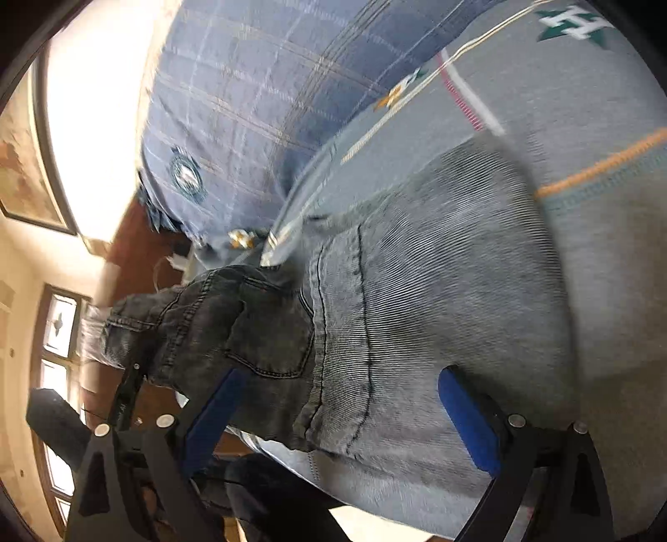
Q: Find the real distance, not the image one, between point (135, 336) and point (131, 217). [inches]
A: 30.4 in.
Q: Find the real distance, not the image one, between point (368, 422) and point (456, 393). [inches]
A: 3.0 in.
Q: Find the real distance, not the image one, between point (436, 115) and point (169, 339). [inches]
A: 11.2 in.
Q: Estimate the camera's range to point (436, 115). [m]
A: 0.153 m.
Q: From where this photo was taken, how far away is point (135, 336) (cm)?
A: 17.2 cm.
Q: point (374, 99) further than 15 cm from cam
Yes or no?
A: Yes.
